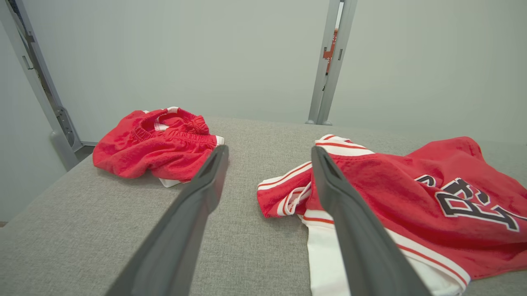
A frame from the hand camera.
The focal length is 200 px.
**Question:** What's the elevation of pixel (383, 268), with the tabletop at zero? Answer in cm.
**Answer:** 14 cm

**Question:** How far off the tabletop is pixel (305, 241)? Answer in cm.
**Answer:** 0 cm

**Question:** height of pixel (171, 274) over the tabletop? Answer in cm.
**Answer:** 13 cm

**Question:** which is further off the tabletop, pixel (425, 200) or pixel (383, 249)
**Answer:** pixel (383, 249)

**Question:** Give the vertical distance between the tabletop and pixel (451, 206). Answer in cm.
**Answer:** 4 cm

